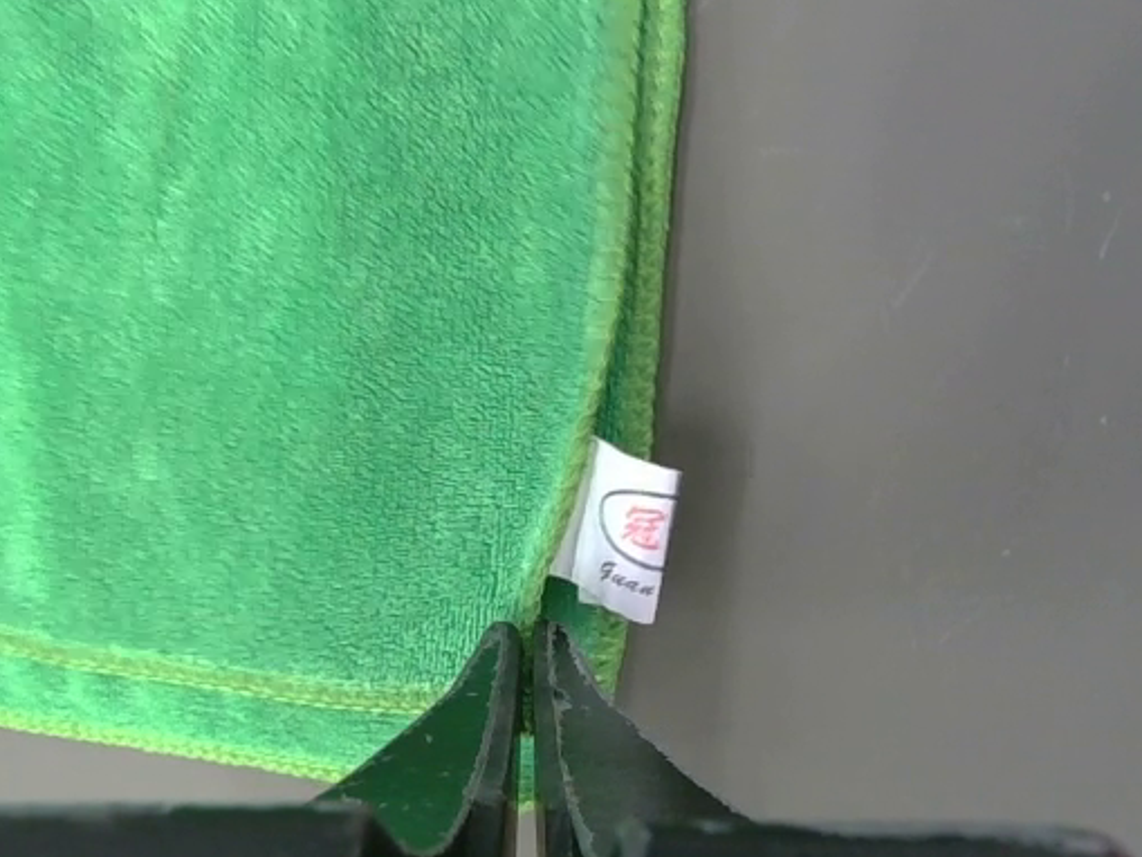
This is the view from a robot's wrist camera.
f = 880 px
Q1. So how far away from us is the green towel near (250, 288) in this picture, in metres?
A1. 0.154 m or so.

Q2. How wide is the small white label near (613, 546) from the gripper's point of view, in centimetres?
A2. 1.6 cm, roughly.

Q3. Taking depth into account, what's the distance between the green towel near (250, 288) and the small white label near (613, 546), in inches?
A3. Straight line: 3.1 in.

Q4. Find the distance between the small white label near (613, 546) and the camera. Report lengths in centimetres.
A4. About 14.6 cm.

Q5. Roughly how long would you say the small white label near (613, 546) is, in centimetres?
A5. It measures roughly 2.6 cm.

